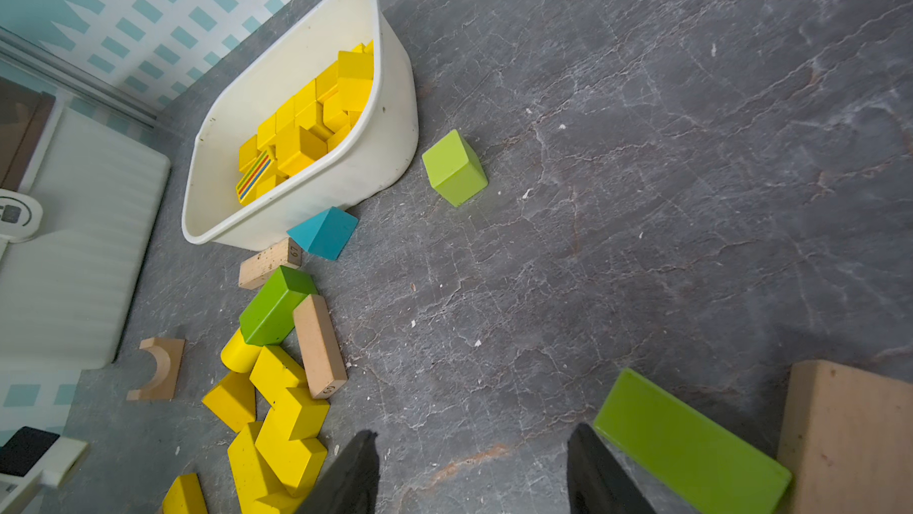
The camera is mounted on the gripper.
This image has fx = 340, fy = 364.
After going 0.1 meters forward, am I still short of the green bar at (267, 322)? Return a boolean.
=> true
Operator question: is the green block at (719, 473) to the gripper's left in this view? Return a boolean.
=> false
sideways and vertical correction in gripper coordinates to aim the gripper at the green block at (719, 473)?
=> right 3.5 inches; down 1.2 inches
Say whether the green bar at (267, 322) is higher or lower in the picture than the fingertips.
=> higher
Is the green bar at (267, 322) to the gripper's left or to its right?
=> left
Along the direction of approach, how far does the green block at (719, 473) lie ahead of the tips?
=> roughly 0.6 inches
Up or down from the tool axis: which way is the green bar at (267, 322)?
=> down
